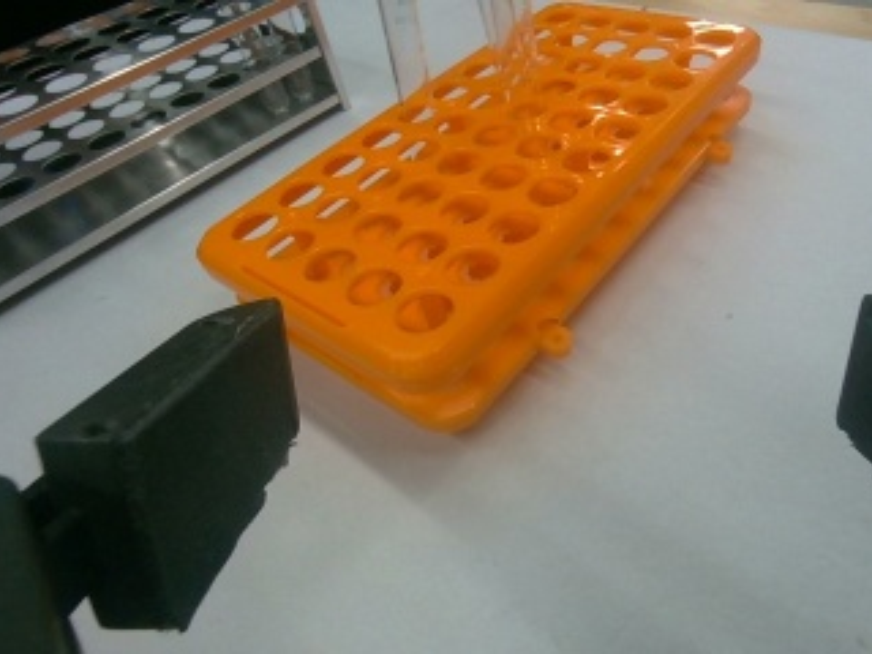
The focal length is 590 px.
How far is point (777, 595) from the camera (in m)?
0.158
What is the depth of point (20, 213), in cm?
27.0
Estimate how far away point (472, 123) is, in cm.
25.7
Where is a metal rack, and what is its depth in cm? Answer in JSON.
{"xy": [107, 115], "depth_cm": 30.9}
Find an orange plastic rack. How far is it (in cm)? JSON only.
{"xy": [431, 243], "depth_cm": 20.8}
